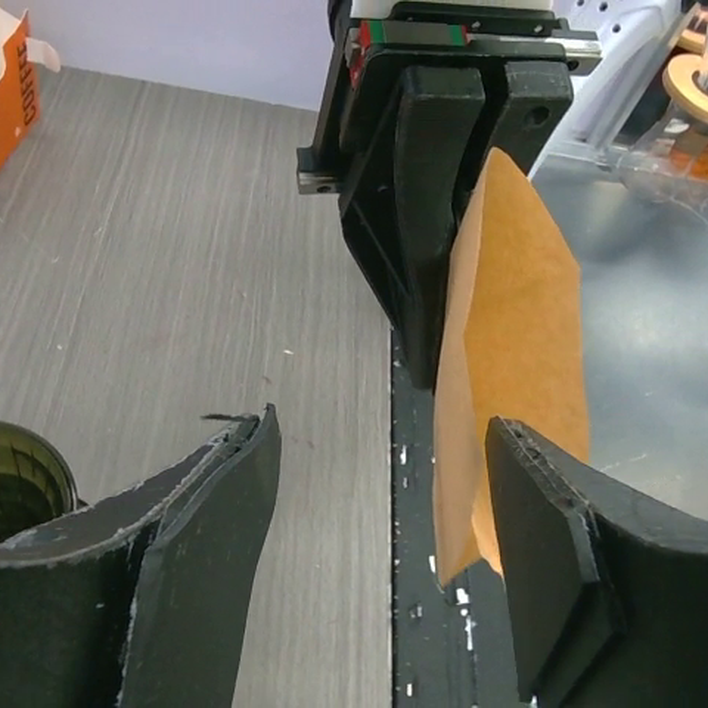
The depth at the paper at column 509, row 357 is 0.152 m.
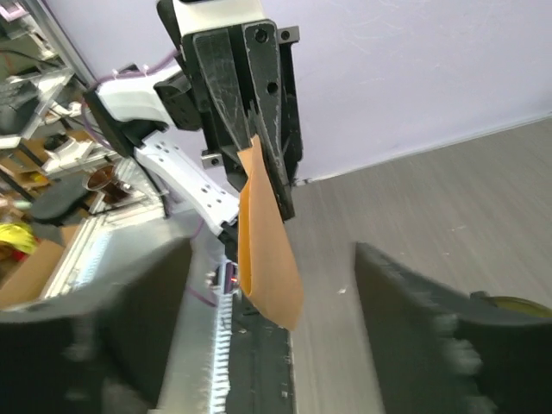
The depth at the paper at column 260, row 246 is 0.135 m.
